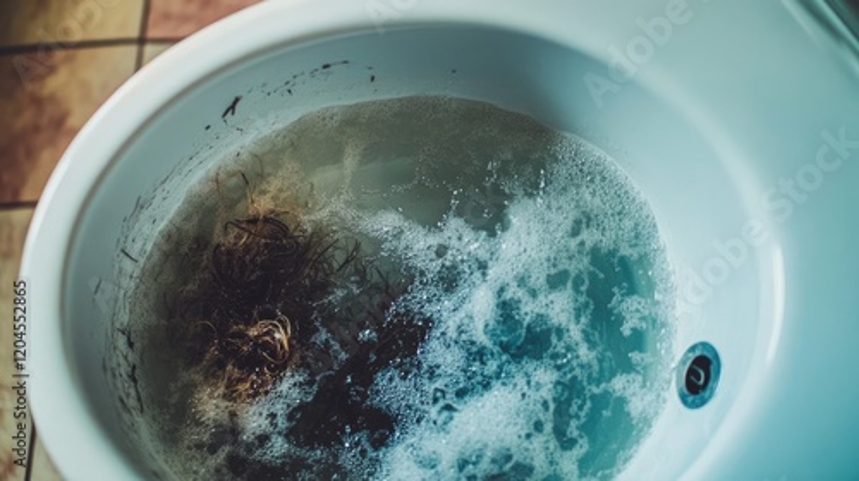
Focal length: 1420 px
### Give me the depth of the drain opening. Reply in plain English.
From where the picture was taken, the drain opening is about 1023mm away.

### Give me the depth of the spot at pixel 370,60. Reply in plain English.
From where the picture was taken, the spot at pixel 370,60 is about 1057mm away.

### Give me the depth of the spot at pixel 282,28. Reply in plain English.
From where the picture was taken, the spot at pixel 282,28 is about 989mm away.

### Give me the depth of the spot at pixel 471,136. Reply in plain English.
From where the picture was taken, the spot at pixel 471,136 is about 1137mm away.

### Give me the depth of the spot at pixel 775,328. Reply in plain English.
From where the picture was taken, the spot at pixel 775,328 is about 939mm away.

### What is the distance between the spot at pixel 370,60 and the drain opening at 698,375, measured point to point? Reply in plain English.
A straight line from the spot at pixel 370,60 to the drain opening at 698,375 would be 333mm long.

